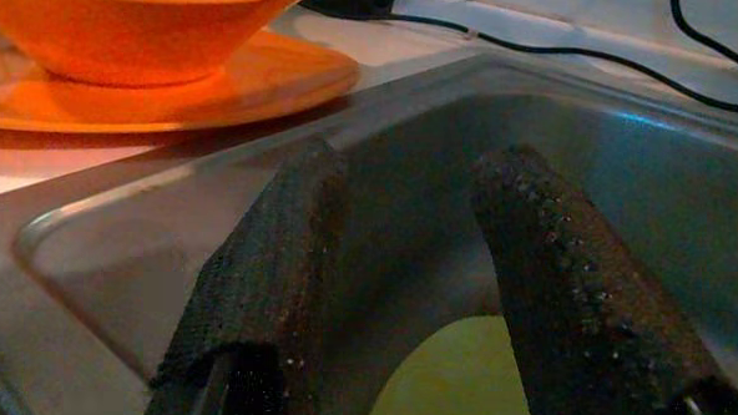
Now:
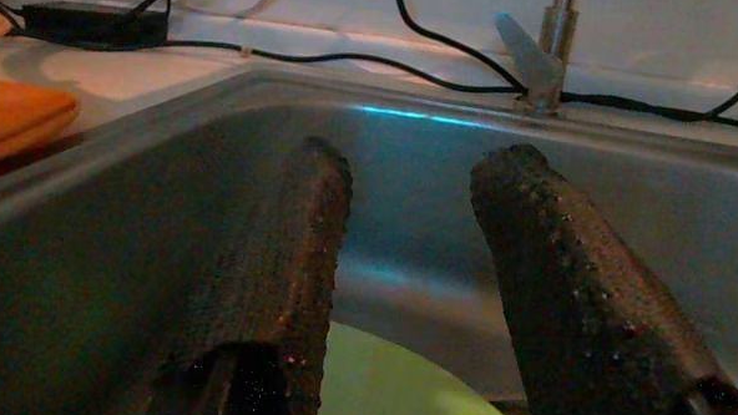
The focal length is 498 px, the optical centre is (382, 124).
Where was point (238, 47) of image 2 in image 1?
[465, 29]
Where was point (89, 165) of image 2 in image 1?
[368, 125]
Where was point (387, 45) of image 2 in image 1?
[629, 45]
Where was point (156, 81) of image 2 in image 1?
[394, 53]
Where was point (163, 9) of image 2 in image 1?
out of view
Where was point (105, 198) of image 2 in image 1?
[377, 160]
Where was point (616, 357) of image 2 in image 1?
on the gripper
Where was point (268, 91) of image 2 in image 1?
[503, 77]
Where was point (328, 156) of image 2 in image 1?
on the gripper
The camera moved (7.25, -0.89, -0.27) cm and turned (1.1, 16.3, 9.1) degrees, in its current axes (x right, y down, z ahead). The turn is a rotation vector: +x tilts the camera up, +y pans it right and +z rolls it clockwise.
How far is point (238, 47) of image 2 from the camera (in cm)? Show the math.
Same point in image 1: (465, 29)
Lens distortion: small
Corrected for the turn = (465, 29) rotated by (-1.1, -16.3, -9.1) degrees = (308, 39)
Shift in x = 308 - 238 = 70 px
Pixels from centre = 308 - 382 = -74 px
Depth = (focal length · move right - pixels from centre · move ahead) / shift = (498 · 7.25 - (-74) · (-0.27)) / 70 = (3610.5 - 19.98) / 70 = 3590.52 / 70 = 51.3 cm
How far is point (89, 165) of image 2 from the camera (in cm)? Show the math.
Same point in image 1: (368, 125)
Lens distortion: small
Corrected for the turn = (368, 125) rotated by (-1.1, -16.3, -9.1) degrees = (223, 149)
Shift in x = 223 - 89 = 134 px
Pixels from centre = 223 - 382 = -159 px
Depth = (focal length · move right - pixels from centre · move ahead) / shift = (498 · 7.25 - (-159) · (-0.27)) / 134 = (3610.5 - 42.93) / 134 = 3567.57 / 134 = 26.6 cm
